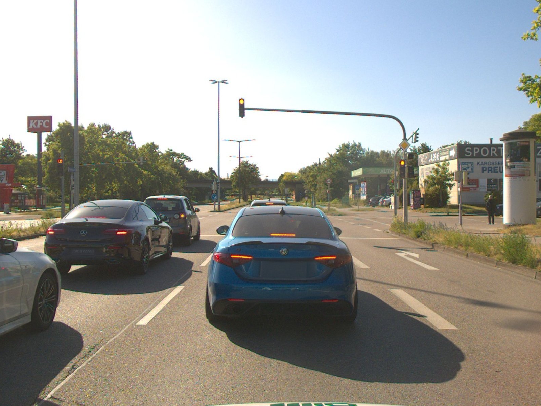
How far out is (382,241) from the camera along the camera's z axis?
20693 millimetres

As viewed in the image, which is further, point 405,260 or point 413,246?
point 413,246

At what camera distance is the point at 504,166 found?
2431 centimetres

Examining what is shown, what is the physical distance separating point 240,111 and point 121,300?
61.1 feet

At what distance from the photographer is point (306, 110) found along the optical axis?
86.0 feet

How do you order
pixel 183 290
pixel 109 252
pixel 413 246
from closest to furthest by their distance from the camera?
pixel 183 290, pixel 109 252, pixel 413 246

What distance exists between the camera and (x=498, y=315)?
7.44m

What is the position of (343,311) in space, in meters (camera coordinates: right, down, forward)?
(0.81, 1.15, 6.08)

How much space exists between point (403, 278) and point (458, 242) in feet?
22.4

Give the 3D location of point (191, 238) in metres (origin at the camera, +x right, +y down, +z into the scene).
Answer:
(-2.56, 1.09, 17.75)

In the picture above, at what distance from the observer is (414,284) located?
1012 centimetres

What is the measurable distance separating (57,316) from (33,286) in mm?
910

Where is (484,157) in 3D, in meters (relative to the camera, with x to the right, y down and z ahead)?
(22.45, -4.55, 56.66)

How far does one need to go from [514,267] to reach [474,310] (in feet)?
17.8

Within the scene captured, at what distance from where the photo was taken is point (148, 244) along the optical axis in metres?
11.3

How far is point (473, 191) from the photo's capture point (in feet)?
186

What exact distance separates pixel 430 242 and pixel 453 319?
40.5 feet

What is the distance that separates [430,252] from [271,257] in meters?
11.7

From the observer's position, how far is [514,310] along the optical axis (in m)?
7.80

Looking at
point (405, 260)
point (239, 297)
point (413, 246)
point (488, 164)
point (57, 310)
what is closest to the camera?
point (239, 297)

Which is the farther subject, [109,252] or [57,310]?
[109,252]

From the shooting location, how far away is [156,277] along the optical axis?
1060 centimetres

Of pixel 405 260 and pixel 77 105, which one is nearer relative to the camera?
pixel 405 260
